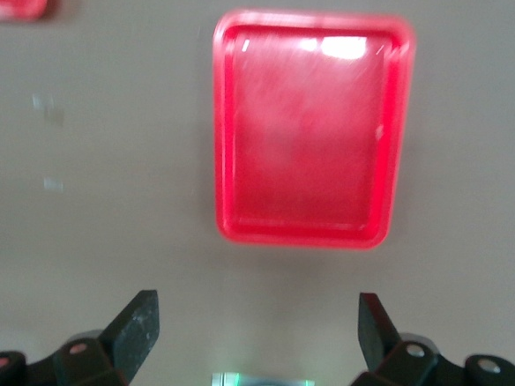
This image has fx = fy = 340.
the tray seen at (313, 130) offset from gripper (L/R): 5.8 cm right
wrist frame vert delta from the tool axis to the tray seen at (313, 130): 8.6 cm up
tool tip to the tray seen at (313, 130) along axis: 36.0 cm
